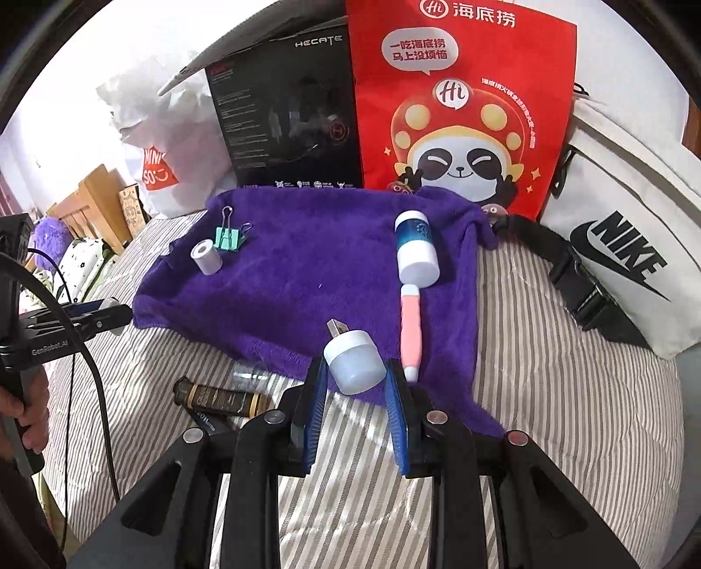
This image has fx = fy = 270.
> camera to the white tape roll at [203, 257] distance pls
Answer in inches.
10.4 inches
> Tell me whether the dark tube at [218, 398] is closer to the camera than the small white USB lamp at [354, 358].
no
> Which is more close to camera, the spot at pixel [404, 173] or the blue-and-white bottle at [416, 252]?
the blue-and-white bottle at [416, 252]
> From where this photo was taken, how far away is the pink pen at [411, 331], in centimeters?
20.5 centimeters
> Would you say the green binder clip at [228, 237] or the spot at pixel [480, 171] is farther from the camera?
the green binder clip at [228, 237]
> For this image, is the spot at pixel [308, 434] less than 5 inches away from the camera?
yes
